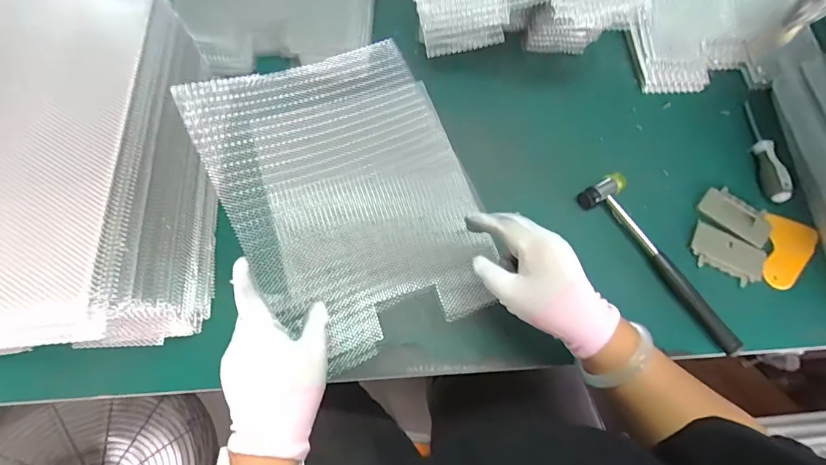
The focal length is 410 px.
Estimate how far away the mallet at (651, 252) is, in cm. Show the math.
Edge pixels: (585, 188), (742, 345)
True span ≈ 26.9 cm
Apparent span = √((742 - 585)² + (345 - 188)²) = 222 px
Depth = focal length × true span / apparent span = 410 × 26.9 / 222 = 49.7 cm
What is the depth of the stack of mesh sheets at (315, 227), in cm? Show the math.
Edge pixels: (215, 78), (349, 369)
True span ≈ 35.0 cm
Apparent span = √((349 - 215)² + (369 - 78)²) = 320 px
Depth = focal length × true span / apparent span = 410 × 35.0 / 320 = 44.8 cm
